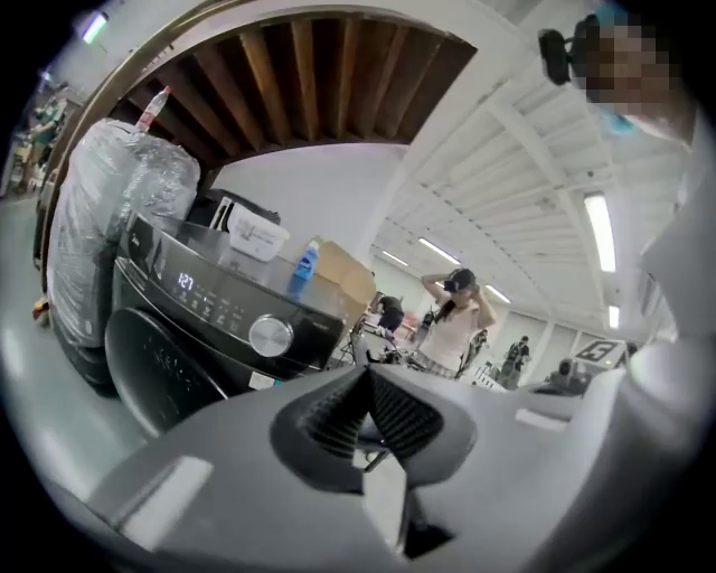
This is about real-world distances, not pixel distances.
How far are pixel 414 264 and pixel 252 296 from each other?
16.690 ft

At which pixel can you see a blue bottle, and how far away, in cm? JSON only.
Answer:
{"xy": [305, 268], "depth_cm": 49.2}

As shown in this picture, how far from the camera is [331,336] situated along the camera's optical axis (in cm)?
27.2

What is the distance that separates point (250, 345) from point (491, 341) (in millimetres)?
6578

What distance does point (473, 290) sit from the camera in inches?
38.24

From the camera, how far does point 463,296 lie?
1.000 metres

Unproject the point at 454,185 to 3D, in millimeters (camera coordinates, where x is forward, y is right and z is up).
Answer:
(1933, 1295, 1383)

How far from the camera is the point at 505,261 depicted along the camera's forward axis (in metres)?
2.899

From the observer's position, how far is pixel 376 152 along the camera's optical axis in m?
1.603

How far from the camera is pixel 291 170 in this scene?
146.3cm

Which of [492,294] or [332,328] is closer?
[332,328]

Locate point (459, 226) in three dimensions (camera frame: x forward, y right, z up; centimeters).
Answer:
(281.3, 186.1, 111.7)

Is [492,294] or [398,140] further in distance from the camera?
[492,294]

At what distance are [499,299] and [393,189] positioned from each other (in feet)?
16.830

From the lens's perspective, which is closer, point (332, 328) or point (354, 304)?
point (332, 328)

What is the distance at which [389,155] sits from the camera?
164.0 cm

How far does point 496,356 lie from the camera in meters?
4.298

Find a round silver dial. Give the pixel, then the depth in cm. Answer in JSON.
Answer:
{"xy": [270, 335], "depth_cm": 23.1}

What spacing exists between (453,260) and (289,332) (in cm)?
449.3

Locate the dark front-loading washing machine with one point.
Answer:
(189, 326)
